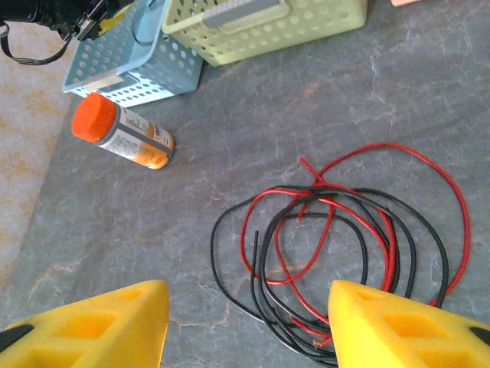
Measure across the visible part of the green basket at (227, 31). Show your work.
True size ≈ 18.5 cm
Edges: (164, 32), (340, 32)
Apparent size = 340 - 164 = 176 px
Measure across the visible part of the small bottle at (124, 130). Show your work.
True size ≈ 4.9 cm
Edges: (114, 152), (134, 113)
Apparent size = √((134 - 114)² + (152 - 113)²) = 44 px
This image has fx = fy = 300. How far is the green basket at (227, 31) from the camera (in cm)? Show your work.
Distance from the camera = focal length · true size / apparent size = 300 · 18.5 / 176 = 31.5 cm
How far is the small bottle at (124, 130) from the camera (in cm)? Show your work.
Distance from the camera = focal length · true size / apparent size = 300 · 4.9 / 44 = 33.4 cm
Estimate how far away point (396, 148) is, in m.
0.24
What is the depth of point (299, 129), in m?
0.29
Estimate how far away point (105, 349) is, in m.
0.06
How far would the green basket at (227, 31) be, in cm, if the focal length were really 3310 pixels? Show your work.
Distance from the camera = focal length · true size / apparent size = 3310 · 18.5 / 176 = 347.9 cm
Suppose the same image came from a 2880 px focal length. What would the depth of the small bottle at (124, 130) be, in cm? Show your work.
Distance from the camera = focal length · true size / apparent size = 2880 · 4.9 / 44 = 320.7 cm
